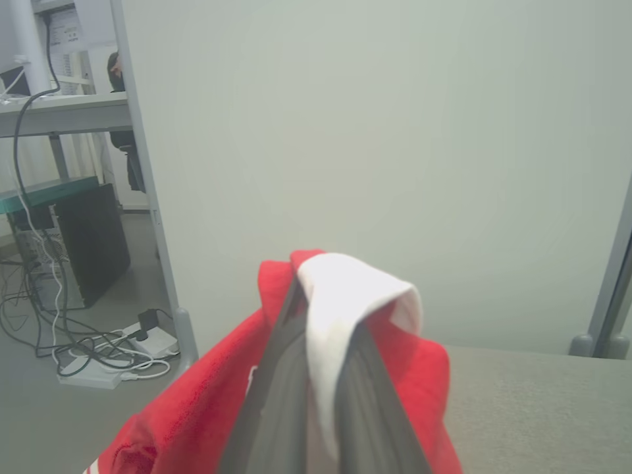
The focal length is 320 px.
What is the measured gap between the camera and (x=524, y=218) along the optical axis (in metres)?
0.616

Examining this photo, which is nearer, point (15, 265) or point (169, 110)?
point (169, 110)

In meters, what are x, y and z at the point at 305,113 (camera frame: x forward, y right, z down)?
(0.643, -0.019, -0.241)

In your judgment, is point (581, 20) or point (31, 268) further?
point (31, 268)

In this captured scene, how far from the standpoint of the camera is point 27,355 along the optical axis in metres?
1.108

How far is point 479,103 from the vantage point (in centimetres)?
57.6

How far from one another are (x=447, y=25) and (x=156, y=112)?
0.592 m

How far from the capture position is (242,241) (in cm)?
76.1

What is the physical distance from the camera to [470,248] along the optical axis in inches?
25.83

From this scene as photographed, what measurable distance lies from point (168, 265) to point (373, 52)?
26.11 inches

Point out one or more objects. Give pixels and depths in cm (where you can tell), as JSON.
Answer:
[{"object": "garment", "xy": [200, 407]}, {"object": "grey desk", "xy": [11, 113], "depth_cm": 80.6}, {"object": "black computer tower", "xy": [91, 243], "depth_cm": 148.9}]

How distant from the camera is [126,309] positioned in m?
1.421

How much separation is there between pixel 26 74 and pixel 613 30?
4.187ft

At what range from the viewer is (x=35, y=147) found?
92.88 inches

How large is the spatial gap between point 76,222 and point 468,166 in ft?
5.032

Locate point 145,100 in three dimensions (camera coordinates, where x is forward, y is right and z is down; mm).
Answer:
(699, -360, -290)

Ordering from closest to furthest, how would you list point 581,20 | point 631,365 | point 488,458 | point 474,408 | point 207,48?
point 488,458
point 474,408
point 631,365
point 581,20
point 207,48

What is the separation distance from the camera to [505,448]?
0.285m
